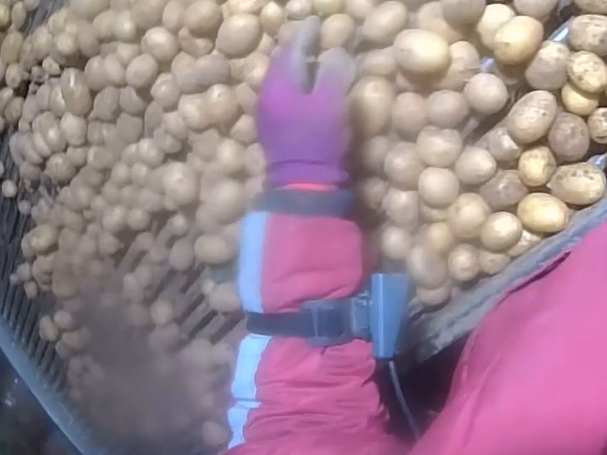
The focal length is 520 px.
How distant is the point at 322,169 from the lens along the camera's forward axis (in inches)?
15.65

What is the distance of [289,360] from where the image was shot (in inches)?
15.02

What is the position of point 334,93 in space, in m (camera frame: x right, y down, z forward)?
(0.023, -0.105, 0.401)

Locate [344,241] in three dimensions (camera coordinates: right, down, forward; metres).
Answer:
(0.030, 0.010, 0.385)

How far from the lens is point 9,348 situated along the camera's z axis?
51.22 inches

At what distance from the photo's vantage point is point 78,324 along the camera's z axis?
1012mm

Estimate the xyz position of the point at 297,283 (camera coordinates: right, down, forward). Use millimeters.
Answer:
(-5, 41, 380)

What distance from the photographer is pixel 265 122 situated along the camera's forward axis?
41.1 centimetres

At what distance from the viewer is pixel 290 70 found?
0.405 meters

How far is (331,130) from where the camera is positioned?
0.398m

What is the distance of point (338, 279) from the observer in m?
0.386

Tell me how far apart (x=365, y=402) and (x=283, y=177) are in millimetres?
183

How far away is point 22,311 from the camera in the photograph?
1.218m
